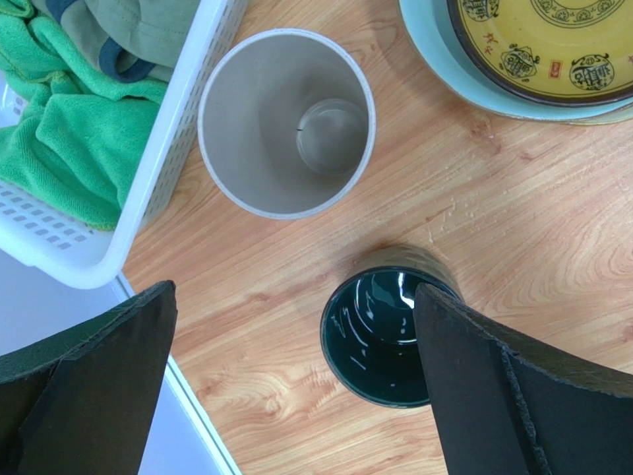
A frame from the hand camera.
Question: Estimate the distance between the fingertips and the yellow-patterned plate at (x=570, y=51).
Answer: approx. 23.0 centimetres

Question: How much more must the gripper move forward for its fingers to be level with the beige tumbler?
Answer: approx. 17.9 centimetres

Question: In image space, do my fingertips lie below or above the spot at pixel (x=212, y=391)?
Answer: above

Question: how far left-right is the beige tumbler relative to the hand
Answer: left: 0.8 centimetres

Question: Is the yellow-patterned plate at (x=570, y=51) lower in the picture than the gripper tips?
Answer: no

